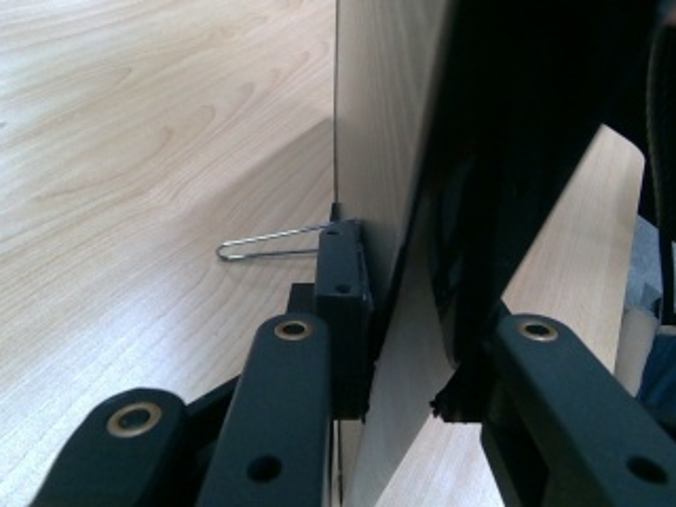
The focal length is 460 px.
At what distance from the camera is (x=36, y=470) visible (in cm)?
18.7

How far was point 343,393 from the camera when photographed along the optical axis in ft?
0.272

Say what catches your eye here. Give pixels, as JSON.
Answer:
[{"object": "board", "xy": [389, 212]}, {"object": "small wire clip", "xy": [269, 246]}]

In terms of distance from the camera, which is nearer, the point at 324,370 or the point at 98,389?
the point at 324,370

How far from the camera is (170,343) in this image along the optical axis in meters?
0.234

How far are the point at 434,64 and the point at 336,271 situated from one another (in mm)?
50

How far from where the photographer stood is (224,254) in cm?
27.5

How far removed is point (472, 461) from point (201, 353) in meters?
0.159

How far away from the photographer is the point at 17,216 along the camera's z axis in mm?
245

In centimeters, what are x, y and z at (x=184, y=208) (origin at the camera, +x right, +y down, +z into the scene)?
(-9.5, -2.8, 28.5)

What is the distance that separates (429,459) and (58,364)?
0.630 ft

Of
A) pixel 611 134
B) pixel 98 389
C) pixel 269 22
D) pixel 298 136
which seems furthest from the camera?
pixel 611 134

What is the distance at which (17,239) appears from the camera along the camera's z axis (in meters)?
0.238

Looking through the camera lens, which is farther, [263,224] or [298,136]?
[298,136]

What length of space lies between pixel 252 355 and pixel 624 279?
1.370ft

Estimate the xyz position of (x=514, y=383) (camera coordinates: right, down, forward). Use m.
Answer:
(0.026, 0.019, 0.068)

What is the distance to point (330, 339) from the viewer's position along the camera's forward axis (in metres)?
0.081

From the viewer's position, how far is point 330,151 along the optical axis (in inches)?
14.19
